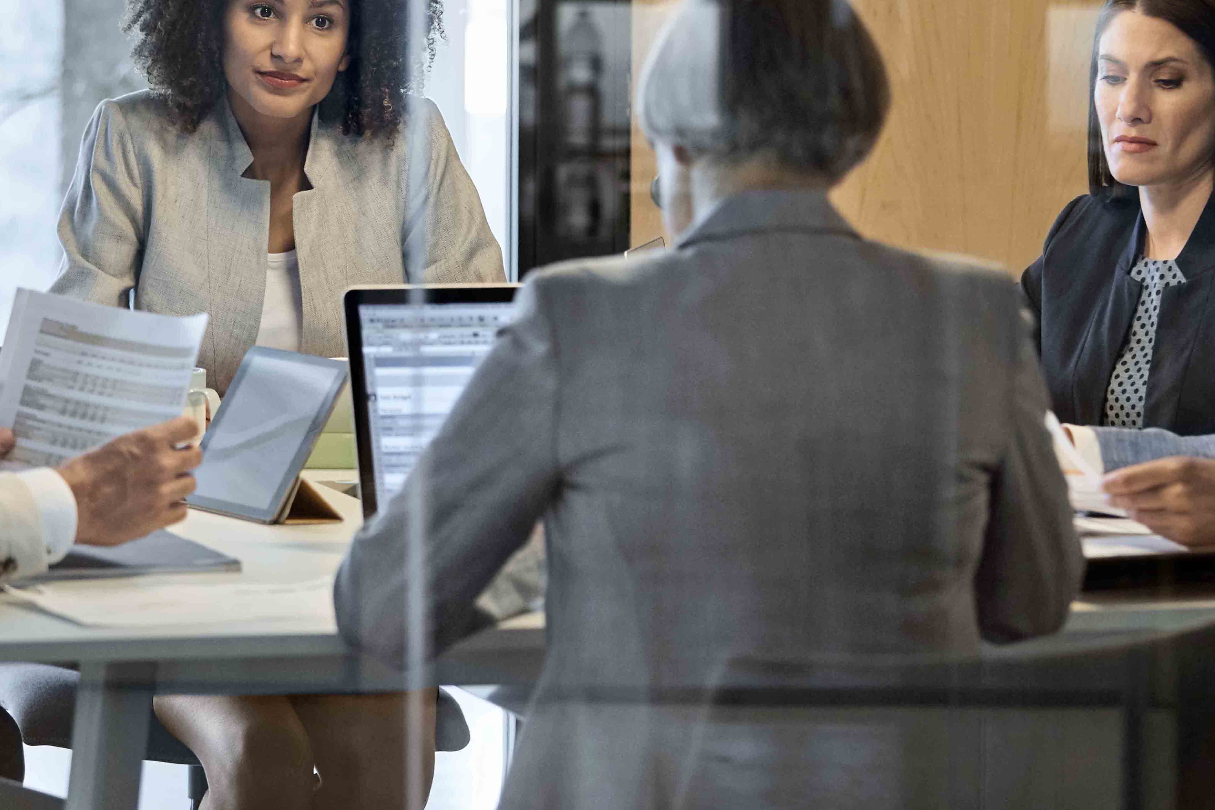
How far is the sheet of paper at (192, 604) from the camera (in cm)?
486.3
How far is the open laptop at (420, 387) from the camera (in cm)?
496.2
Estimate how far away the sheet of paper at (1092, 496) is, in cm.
475.5
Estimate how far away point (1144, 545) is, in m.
4.787
